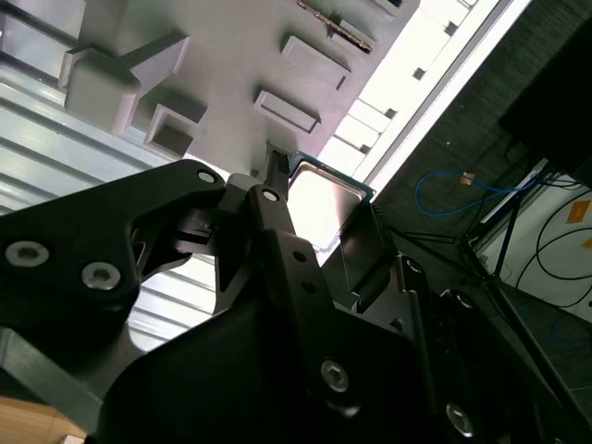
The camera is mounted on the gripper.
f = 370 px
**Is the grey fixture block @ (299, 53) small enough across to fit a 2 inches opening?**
Yes

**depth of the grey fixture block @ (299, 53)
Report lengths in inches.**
It's about 11 inches away.

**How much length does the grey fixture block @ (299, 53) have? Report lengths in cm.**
close to 5 centimeters

